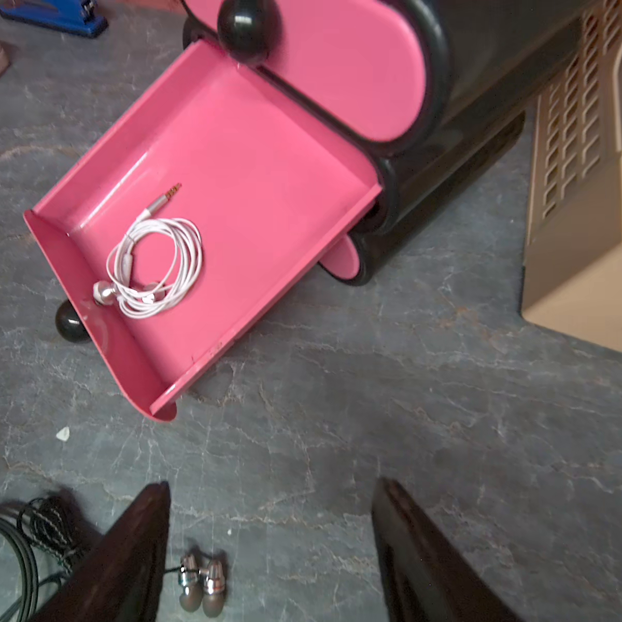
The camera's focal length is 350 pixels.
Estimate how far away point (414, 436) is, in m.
0.231
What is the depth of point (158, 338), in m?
0.234
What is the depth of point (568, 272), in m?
0.220
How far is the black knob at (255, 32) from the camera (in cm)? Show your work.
Actual span ≈ 2.9 cm
Edge pixels: (217, 32), (279, 32)
Apparent span = 279 − 217 = 62 px
Depth = focal length × actual span ÷ apparent span = 350 × 2.9 ÷ 62 = 16.4 cm
